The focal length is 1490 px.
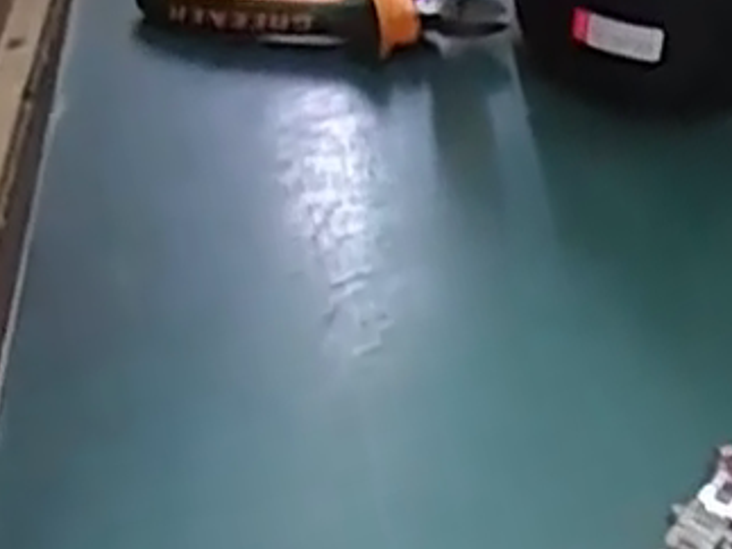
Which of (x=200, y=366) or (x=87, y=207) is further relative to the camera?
(x=87, y=207)

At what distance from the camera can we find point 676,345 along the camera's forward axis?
46.9 centimetres

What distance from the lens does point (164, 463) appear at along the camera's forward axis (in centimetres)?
43.9

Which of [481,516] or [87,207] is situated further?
[87,207]

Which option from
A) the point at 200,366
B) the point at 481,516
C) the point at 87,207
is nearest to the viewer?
the point at 481,516

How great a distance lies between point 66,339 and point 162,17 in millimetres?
183

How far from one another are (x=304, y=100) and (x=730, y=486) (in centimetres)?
24.1

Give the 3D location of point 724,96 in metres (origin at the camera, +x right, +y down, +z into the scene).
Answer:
(0.141, -0.070, 0.579)

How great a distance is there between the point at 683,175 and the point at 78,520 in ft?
0.818

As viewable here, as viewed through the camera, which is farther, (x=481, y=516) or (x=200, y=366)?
(x=200, y=366)

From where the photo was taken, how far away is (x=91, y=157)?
55.6 cm

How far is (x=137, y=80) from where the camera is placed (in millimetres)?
601

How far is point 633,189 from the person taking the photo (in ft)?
1.752

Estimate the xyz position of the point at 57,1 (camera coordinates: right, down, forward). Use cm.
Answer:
(-14.2, -12.6, 68.4)

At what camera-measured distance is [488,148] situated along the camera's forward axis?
56.3 centimetres

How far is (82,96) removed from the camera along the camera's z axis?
1.938 ft

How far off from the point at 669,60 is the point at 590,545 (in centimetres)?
22.4

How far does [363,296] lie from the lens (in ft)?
1.639

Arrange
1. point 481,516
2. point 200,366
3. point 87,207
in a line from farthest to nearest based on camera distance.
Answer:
1. point 87,207
2. point 200,366
3. point 481,516

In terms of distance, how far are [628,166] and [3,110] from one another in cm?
24.3

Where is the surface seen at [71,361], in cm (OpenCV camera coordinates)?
(-9.2, 2.7, 47.6)

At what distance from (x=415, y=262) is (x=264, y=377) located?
0.250 ft

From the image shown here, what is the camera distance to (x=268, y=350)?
47.7 cm
